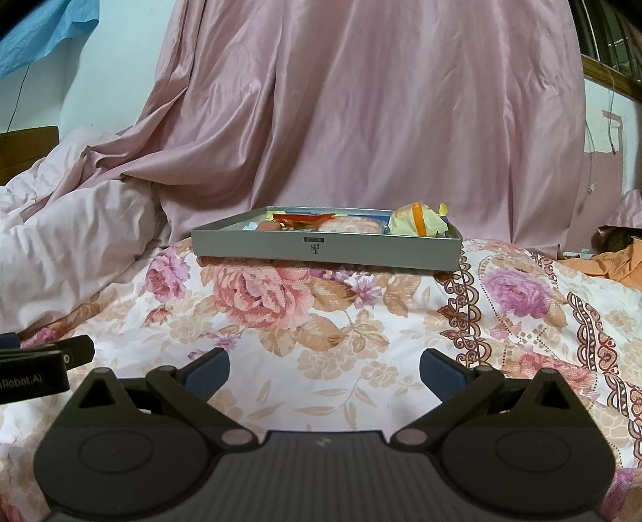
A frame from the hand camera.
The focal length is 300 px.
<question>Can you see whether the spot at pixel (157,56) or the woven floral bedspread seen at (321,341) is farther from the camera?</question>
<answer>It's the spot at pixel (157,56).</answer>
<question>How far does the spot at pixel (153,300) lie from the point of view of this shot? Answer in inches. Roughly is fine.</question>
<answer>16 inches or so.</answer>
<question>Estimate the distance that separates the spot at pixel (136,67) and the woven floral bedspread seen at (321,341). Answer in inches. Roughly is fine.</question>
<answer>Just about 45 inches.</answer>
